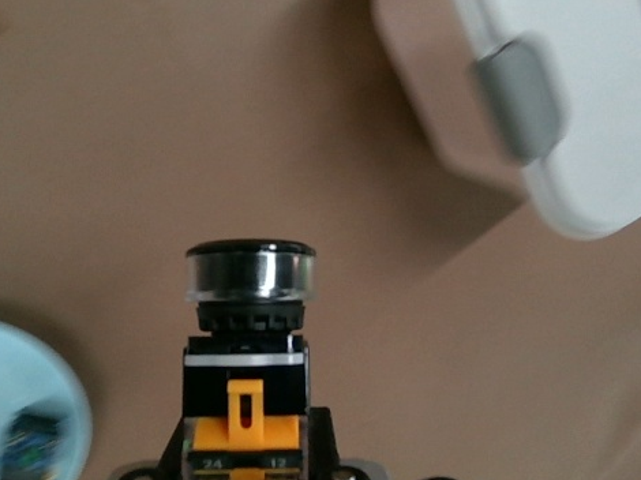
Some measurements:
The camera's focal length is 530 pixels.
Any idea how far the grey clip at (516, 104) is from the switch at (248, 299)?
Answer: 21.8 cm
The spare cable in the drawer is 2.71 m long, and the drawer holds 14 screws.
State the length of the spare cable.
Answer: 2.71 m
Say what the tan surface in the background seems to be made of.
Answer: Possibly cardboard or paper
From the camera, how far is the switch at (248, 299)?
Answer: 12.0 cm
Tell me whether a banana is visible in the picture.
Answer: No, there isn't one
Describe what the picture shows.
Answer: A push-button-like part with a black and silver top and an orange tab stands out against a tan surface, with part of a pale container with a grey latch at the upper right and a light-blue round container at the lower left.
